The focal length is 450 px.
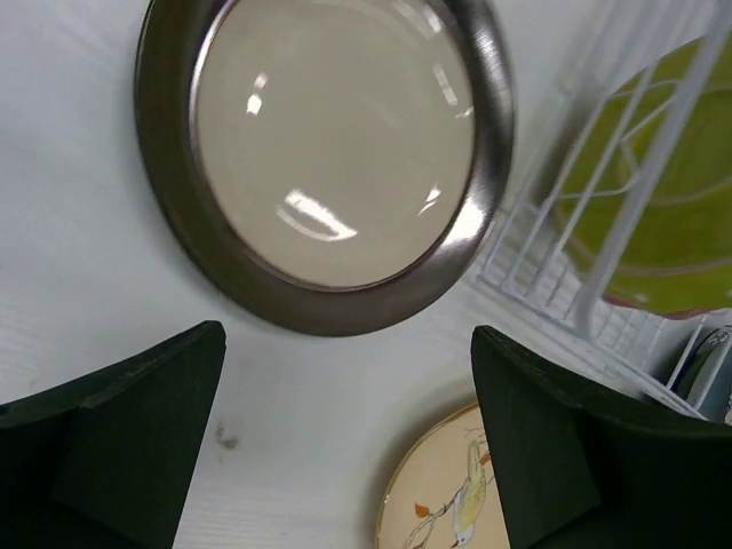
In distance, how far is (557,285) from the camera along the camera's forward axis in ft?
1.30

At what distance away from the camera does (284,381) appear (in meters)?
0.28

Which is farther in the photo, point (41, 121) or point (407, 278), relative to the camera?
point (407, 278)

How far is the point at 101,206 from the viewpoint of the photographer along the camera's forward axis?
0.698 feet

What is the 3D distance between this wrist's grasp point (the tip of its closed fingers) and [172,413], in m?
0.06

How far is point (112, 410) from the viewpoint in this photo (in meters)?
0.09

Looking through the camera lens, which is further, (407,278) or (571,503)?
(407,278)

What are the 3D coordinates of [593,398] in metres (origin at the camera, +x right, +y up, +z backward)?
(0.044, -0.022, -0.084)

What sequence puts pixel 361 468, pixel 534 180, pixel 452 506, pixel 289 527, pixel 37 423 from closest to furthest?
pixel 37 423 < pixel 289 527 < pixel 361 468 < pixel 534 180 < pixel 452 506

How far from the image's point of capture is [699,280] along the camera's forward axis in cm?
23.0

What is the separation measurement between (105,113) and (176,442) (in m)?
0.17

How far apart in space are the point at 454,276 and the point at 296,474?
172 millimetres

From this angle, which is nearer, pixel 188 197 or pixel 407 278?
pixel 188 197

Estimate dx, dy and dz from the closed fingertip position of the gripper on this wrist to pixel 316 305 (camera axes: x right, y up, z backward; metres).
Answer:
(-0.021, 0.003, -0.110)

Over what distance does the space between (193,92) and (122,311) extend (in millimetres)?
116

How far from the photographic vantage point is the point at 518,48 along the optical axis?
32.4 centimetres

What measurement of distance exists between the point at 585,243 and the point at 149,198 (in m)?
0.26

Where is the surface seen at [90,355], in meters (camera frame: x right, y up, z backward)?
(-0.137, -0.037, -0.224)

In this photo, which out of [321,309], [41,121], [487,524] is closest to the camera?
[41,121]

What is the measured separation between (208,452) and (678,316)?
29.1cm

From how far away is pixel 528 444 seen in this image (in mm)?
98

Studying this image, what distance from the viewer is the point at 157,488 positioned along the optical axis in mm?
103

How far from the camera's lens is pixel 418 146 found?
0.971 feet

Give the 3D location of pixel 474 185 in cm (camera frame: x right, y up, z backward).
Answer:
(7.7, 6.5, -30.5)

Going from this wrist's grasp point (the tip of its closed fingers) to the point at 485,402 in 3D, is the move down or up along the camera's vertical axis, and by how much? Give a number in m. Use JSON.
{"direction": "down", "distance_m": 0.019}

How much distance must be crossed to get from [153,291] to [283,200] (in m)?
0.09

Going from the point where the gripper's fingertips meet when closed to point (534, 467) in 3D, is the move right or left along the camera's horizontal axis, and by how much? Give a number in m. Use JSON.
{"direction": "right", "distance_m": 0.042}
